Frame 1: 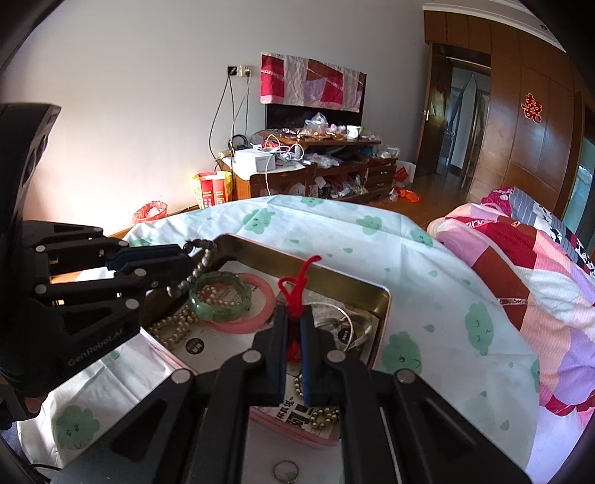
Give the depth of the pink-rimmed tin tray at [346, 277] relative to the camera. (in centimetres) 22 centimetres.
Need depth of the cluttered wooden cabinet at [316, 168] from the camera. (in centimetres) 137 centimetres.
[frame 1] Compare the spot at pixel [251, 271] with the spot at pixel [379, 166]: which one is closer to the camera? The spot at pixel [251, 271].
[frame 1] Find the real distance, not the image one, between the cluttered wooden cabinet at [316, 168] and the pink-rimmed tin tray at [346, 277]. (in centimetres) 128 centimetres.
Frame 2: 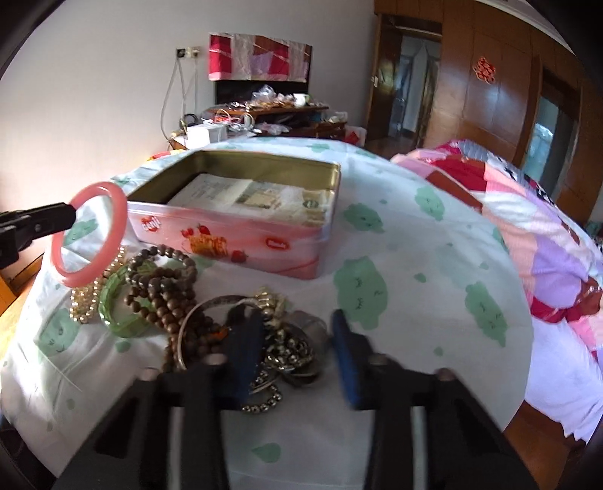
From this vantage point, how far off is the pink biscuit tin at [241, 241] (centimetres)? 17 centimetres.
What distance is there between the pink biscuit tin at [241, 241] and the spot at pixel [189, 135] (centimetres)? 130 centimetres.
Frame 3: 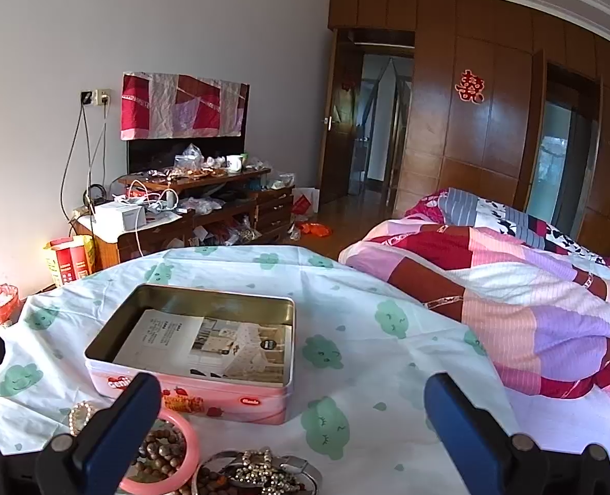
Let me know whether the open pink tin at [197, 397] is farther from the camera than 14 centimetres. Yes.
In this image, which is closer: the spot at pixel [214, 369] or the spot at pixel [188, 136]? The spot at pixel [214, 369].
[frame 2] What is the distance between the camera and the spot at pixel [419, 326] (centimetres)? 14 centimetres.
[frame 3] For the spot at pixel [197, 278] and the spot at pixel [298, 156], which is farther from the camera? The spot at pixel [298, 156].
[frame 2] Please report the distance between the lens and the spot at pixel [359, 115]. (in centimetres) 260 centimetres.
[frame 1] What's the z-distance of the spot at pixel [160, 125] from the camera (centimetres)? 107 centimetres.
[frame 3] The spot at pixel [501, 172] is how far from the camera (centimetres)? 255 centimetres.
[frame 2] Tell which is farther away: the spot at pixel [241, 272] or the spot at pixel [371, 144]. The spot at pixel [371, 144].
